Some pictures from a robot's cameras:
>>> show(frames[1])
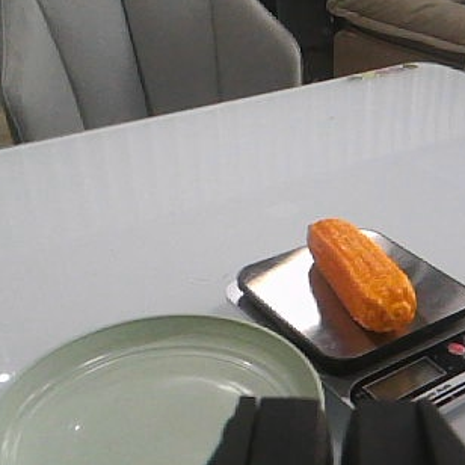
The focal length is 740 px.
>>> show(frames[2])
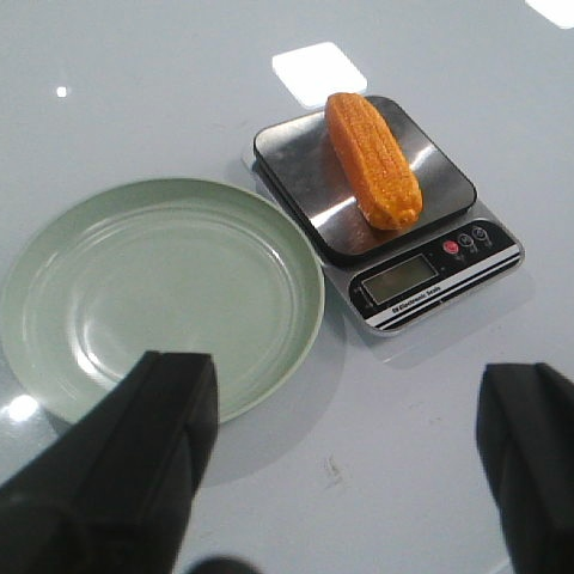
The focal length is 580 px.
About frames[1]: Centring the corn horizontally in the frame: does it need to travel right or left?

Left.

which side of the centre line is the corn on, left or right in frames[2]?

Right.

